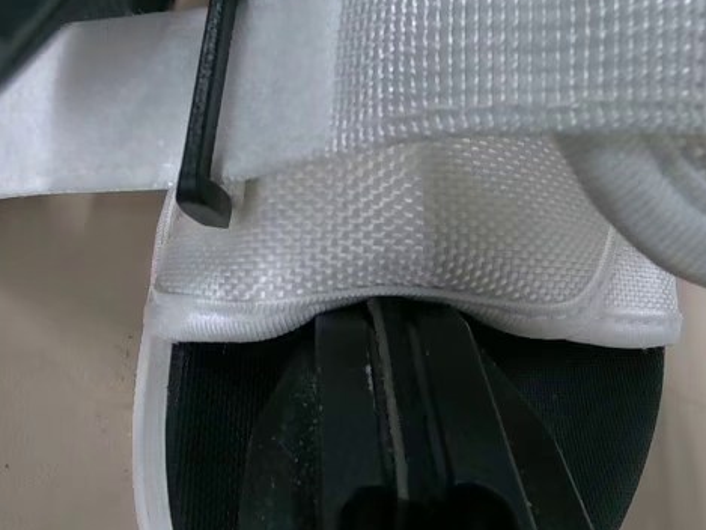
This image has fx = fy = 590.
Query: distance camera the point at [228, 444]
Result: ~3.5 in
Query: quick q: the point at [396, 27] under 5 in from the cam?
Result: yes
Query: Estimate how far from the lens the point at [85, 270] is.
Result: ~4.1 in
Query: If I'm looking through this camera, how far away is the point at [502, 322]?
Result: ~3.5 in
Query: Depth estimate for the point at [285, 92], please.
Result: ~2.7 in
Query: From this vantage point, how far off is the point at [56, 188]?
Result: ~3.3 in
